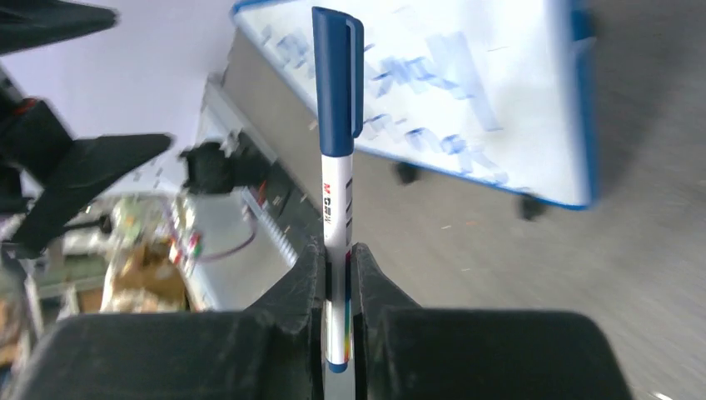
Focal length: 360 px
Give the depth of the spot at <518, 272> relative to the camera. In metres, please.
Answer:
I'd estimate 0.34 metres.
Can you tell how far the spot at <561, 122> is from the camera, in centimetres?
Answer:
I'd say 21 centimetres.
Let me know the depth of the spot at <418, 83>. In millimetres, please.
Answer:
Maybe 260 millimetres.
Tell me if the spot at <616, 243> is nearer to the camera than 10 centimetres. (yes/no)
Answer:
No
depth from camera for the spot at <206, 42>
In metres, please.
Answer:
Looks like 0.78 metres.
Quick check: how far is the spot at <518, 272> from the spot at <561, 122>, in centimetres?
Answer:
Estimated: 18 centimetres.
